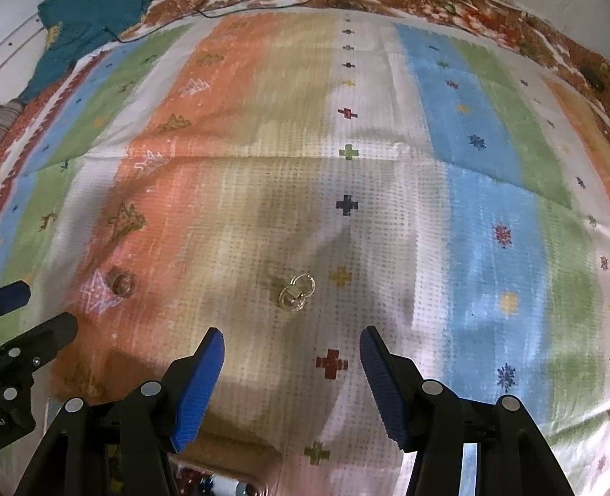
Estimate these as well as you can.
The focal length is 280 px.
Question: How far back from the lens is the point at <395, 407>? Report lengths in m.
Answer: 0.075

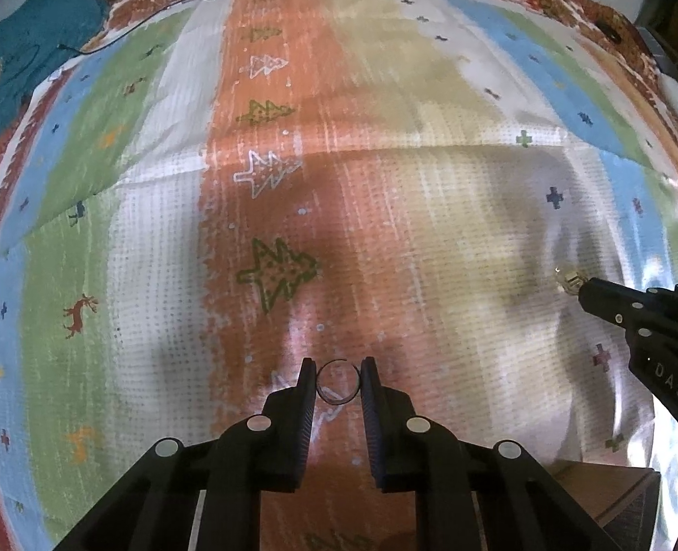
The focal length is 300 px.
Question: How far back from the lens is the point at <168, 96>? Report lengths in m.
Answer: 0.202

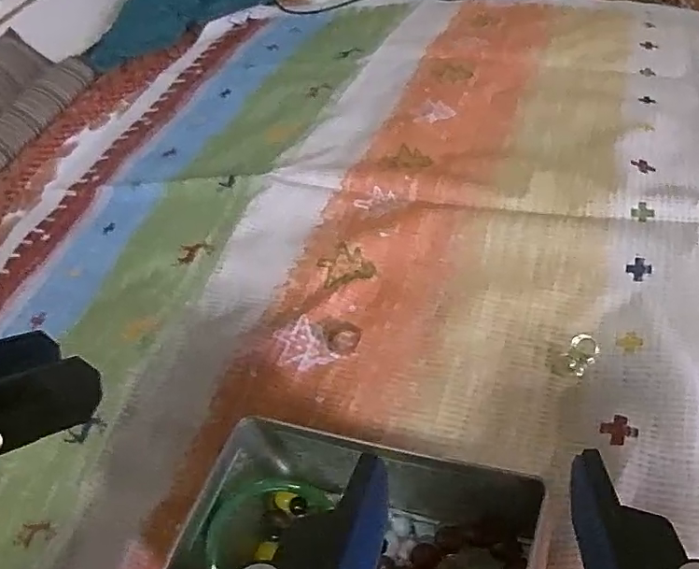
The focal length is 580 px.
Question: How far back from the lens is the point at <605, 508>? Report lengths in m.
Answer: 0.089

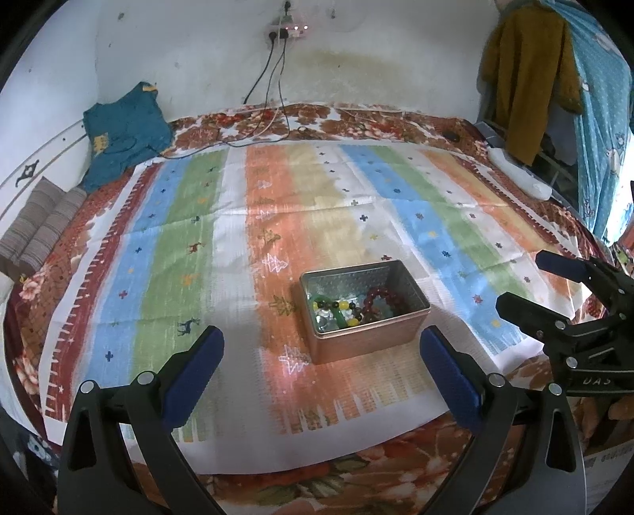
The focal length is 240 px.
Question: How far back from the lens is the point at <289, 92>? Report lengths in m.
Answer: 0.924

